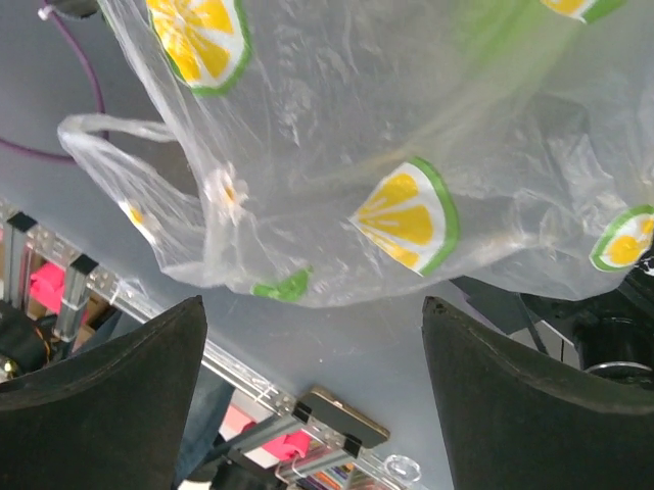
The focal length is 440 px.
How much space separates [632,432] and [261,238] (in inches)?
7.25

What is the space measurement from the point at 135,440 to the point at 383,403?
602mm

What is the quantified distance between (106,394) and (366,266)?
16.5cm

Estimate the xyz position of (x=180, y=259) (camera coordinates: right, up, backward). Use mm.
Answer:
(-89, -9, -265)

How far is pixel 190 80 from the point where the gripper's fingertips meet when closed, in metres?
0.111

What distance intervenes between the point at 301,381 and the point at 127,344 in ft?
2.024

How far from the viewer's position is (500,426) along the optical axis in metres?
0.087

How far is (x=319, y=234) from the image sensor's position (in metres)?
0.224

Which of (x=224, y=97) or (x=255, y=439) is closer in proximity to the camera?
(x=224, y=97)

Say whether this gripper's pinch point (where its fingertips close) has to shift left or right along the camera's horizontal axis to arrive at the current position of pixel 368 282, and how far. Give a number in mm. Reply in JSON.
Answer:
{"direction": "right", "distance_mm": 27}

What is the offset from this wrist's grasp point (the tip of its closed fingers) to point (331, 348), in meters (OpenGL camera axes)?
(0.011, -0.122, -0.458)

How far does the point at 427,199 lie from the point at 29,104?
0.508m

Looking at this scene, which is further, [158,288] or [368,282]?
[158,288]

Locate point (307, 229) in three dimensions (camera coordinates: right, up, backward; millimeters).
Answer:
(-10, 8, -223)

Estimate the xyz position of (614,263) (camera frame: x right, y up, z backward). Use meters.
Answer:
(0.143, -0.009, -0.222)

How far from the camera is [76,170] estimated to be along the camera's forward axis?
1.809ft

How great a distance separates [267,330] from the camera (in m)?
0.630

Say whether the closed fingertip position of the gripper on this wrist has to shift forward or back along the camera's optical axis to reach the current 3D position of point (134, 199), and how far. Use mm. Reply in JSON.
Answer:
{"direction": "forward", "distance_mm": 118}

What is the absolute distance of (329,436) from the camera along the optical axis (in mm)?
747

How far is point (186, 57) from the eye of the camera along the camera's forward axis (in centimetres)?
18.2

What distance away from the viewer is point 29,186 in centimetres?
60.5

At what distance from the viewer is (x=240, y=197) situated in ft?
0.683

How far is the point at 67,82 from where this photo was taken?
1.518 ft

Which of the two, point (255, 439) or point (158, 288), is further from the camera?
point (255, 439)

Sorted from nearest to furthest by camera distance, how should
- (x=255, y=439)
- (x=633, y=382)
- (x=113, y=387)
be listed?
(x=113, y=387) → (x=633, y=382) → (x=255, y=439)

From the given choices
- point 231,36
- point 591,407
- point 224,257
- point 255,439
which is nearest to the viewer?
point 591,407

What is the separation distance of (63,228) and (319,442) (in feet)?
1.786
